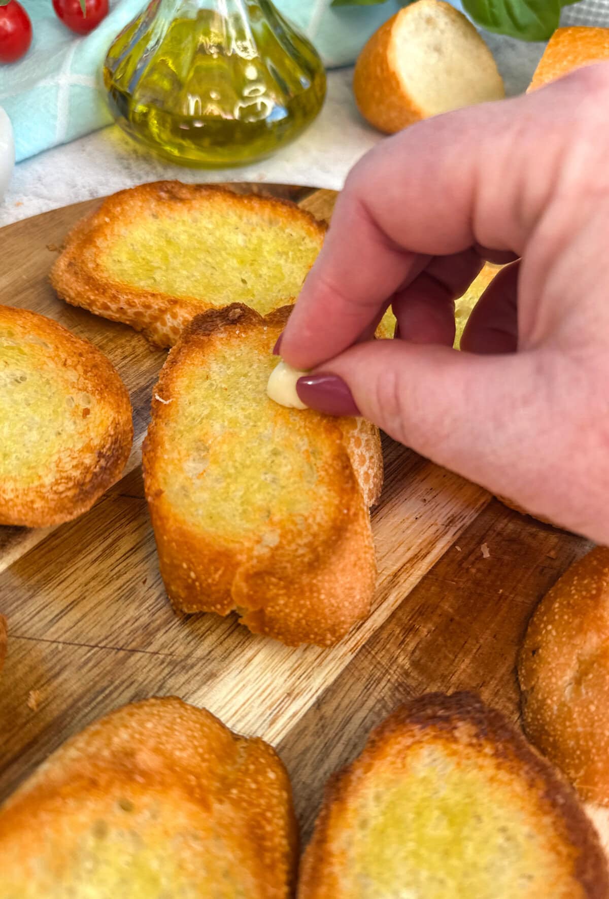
Can you measure the point at (420, 216) to the sliced baguette located at (257, 488) (centimeters)?
Answer: Somewhere around 6.9 cm.
Can you measure the point at (262, 558) to the point at (52, 305) (centimeters)?
Answer: Somewhere around 9.8 cm.
Tell me which of the point at (52, 305) and the sliced baguette located at (257, 488) sits nearer to the lens.
Answer: The closer one is the sliced baguette located at (257, 488).
For this image, determine the depth of the point at (262, 558). In centimeters, please.
Answer: I'd estimate 24.2 cm.
What's the camera depth reading for the point at (420, 216) (centimeters)?
Answer: 21.4 cm, roughly.
Work out how far the point at (318, 582) is from the camera's viewpoint. In centimeters, please.
Answer: The camera is 23.8 cm from the point at (318, 582).
